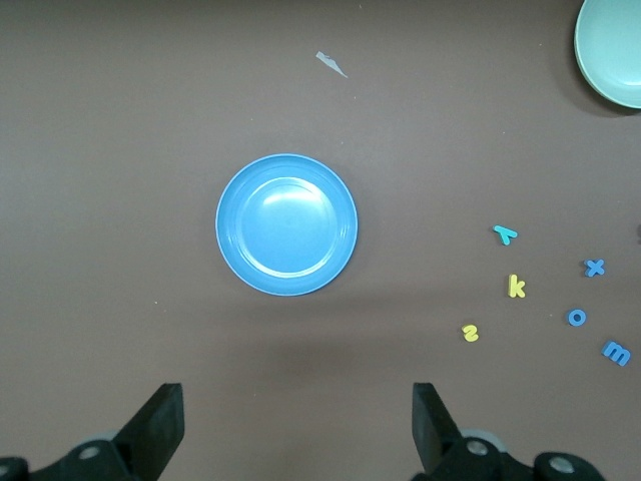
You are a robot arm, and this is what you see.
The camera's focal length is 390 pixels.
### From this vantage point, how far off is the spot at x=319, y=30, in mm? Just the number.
547

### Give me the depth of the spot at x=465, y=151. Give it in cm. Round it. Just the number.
56

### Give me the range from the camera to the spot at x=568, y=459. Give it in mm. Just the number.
96

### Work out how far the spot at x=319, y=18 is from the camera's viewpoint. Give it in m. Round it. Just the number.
0.55

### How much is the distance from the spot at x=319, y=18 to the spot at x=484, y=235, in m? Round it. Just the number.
0.39

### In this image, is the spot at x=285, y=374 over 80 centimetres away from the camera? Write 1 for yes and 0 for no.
0

